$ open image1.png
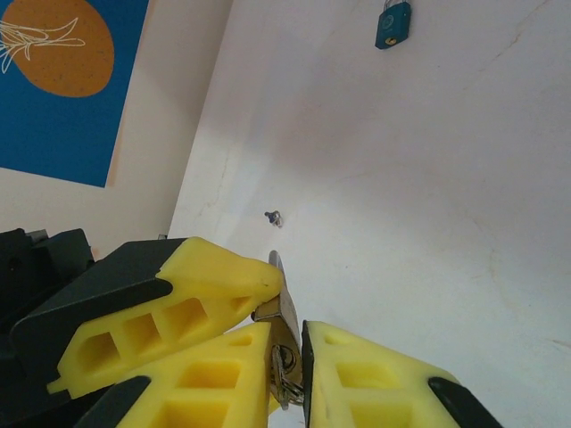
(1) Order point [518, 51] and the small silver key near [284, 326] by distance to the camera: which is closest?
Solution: The small silver key near [284, 326]
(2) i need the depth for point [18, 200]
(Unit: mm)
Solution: 614 mm
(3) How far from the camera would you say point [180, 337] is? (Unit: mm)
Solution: 100 mm
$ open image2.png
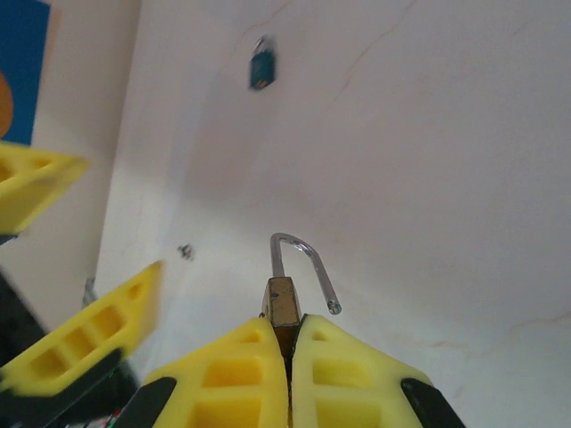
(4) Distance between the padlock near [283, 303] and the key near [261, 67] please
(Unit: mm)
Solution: 232 mm
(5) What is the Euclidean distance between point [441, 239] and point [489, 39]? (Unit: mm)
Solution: 92 mm
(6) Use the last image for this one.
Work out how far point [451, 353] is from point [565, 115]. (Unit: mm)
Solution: 106 mm
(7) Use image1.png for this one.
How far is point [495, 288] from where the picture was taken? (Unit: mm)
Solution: 169 mm
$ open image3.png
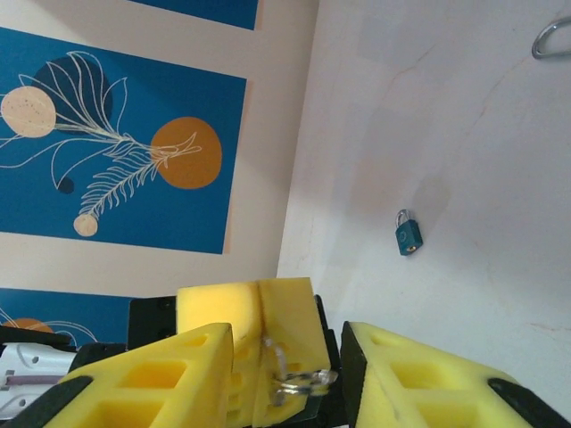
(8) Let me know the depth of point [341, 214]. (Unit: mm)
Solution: 491 mm
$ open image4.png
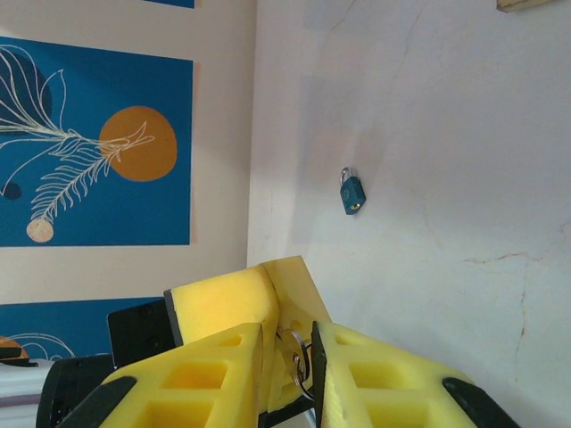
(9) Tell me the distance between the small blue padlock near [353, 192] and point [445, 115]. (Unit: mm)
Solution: 107 mm
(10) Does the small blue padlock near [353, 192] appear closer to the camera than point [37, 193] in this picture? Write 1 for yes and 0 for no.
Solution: 1
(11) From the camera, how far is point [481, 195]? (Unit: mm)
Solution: 181 mm
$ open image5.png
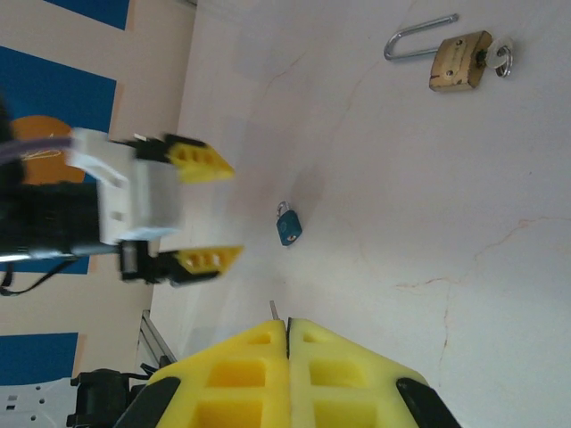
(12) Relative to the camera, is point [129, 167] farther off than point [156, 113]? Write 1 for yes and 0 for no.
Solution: 0
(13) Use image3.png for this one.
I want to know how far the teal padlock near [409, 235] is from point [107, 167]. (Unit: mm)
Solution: 684 mm
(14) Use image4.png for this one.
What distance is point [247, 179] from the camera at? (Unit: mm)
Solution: 821 mm
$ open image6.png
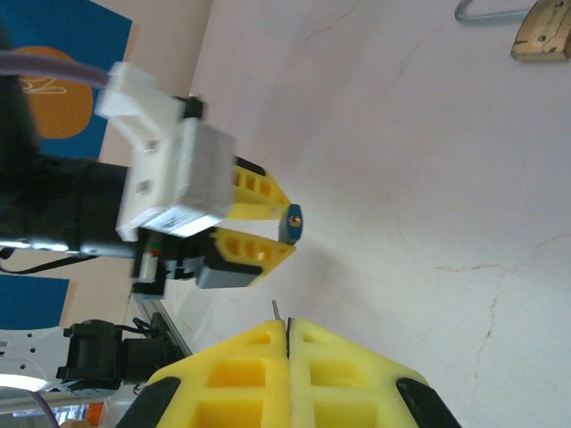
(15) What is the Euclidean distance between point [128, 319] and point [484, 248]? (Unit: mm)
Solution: 762 mm
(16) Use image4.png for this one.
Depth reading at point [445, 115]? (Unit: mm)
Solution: 206 mm
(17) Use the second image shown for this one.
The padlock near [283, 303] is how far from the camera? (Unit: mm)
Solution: 96 mm
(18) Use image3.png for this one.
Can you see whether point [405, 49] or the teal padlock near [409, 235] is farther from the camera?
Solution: Point [405, 49]
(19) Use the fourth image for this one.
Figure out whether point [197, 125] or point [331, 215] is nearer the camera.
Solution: Point [331, 215]
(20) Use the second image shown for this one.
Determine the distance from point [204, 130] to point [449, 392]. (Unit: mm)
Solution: 314 mm
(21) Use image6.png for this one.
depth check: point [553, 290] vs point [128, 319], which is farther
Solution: Point [128, 319]
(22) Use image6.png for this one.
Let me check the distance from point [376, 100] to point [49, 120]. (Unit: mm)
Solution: 633 mm
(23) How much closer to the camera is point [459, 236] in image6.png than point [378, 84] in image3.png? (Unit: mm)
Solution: 227 mm
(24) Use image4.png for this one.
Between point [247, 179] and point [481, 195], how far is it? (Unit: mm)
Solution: 671 mm
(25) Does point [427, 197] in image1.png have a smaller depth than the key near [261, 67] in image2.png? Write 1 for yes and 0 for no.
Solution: 1
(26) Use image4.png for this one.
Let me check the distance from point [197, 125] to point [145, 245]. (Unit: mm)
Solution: 295 mm
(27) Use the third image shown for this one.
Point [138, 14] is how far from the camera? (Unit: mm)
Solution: 733 mm
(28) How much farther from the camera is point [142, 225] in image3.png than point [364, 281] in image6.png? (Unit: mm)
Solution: 542 mm
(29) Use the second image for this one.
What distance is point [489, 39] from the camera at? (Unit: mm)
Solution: 155 mm
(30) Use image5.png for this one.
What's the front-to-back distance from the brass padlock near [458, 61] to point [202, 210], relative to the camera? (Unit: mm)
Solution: 359 mm
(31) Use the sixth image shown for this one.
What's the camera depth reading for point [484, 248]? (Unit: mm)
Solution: 189 mm
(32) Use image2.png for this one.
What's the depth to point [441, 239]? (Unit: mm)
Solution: 162 mm
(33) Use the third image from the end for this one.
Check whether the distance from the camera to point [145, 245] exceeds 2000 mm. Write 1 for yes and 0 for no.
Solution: 0
